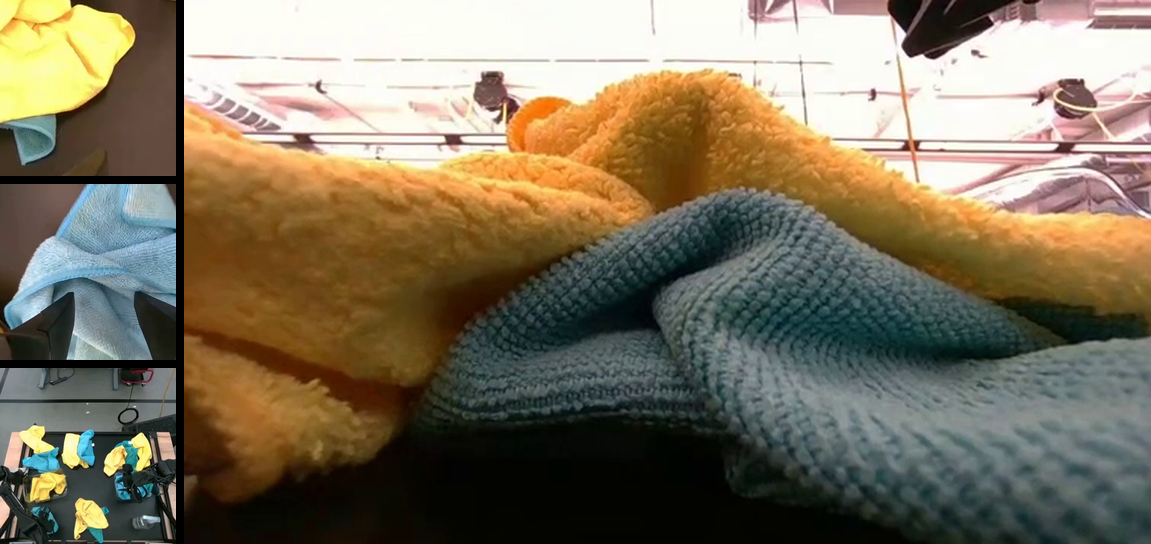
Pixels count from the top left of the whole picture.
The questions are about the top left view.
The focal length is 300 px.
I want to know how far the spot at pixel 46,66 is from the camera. 323 mm
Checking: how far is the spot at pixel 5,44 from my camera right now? 326 mm
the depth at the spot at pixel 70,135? 328 mm
